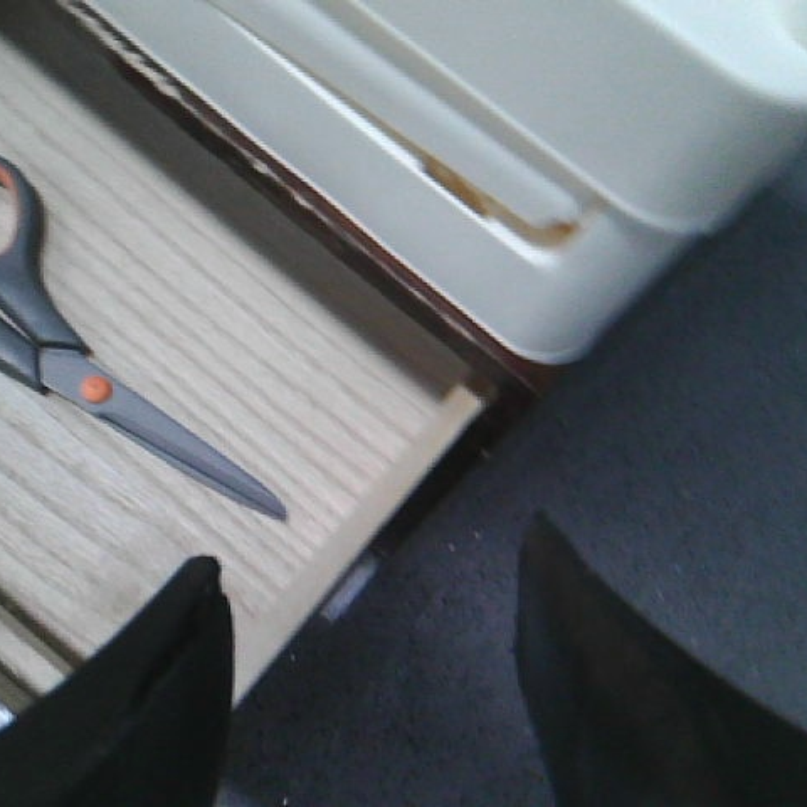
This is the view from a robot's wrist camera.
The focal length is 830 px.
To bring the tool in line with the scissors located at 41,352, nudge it left.
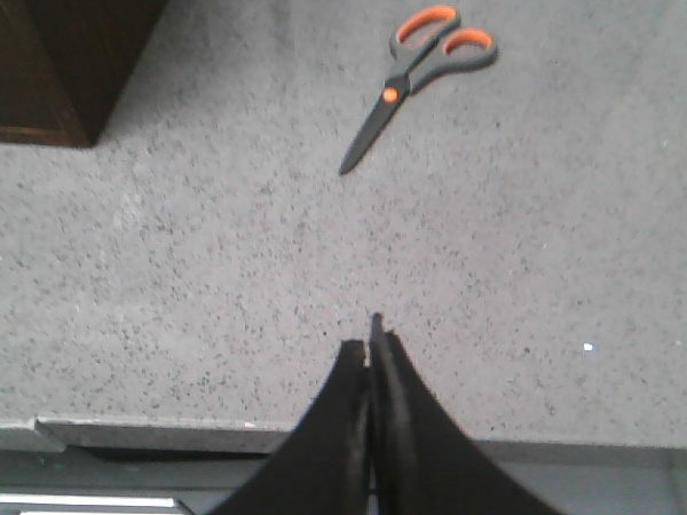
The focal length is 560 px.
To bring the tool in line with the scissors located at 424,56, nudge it right.
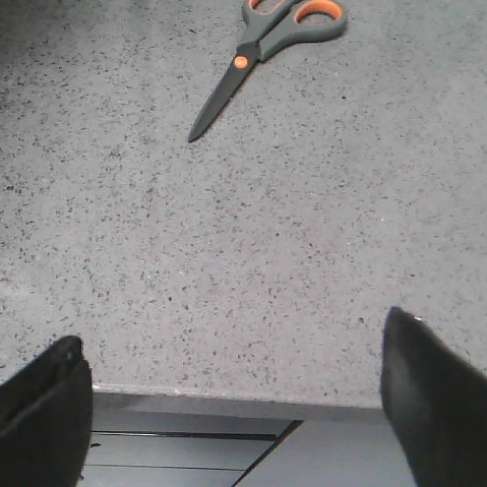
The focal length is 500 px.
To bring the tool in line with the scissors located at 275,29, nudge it right.
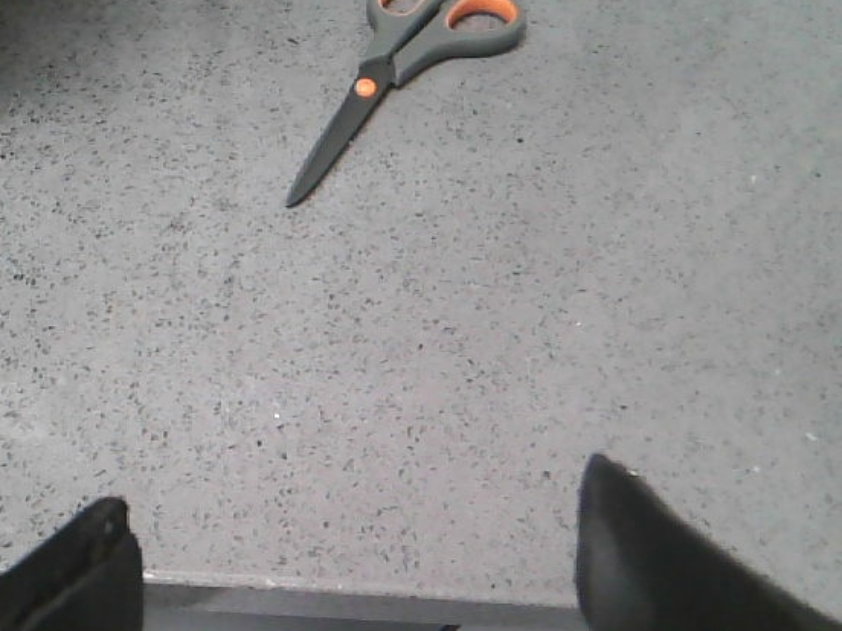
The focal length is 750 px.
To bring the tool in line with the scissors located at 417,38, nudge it right.
